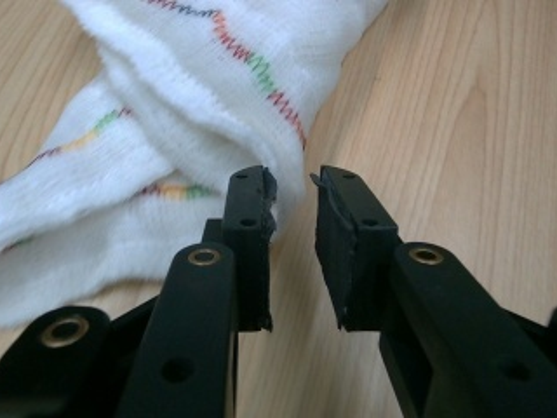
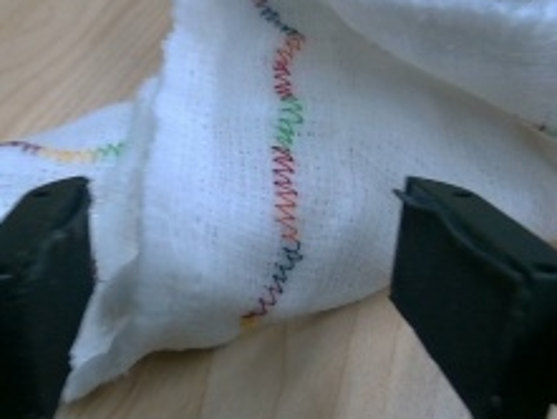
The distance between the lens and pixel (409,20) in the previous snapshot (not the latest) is 0.164 m.
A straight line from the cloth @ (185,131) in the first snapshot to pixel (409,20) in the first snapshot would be 0.113 m long.
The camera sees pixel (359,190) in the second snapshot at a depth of 0.110 m.
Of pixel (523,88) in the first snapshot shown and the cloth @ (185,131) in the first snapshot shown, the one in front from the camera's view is the cloth @ (185,131) in the first snapshot shown.
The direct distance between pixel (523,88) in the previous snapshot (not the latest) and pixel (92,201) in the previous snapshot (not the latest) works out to 0.163 m.
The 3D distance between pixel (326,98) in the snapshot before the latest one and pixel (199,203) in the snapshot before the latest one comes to 0.060 m.
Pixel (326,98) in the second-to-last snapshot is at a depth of 0.136 m.
